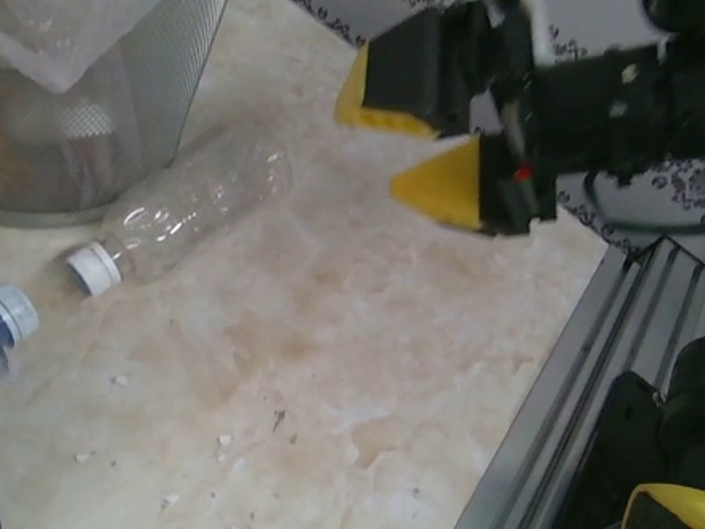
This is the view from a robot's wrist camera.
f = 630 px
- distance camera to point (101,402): 14.2 inches
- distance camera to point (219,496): 14.0 inches
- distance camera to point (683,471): 14.8 inches
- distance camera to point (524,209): 13.6 inches
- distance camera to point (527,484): 17.5 inches
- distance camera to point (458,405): 18.1 inches
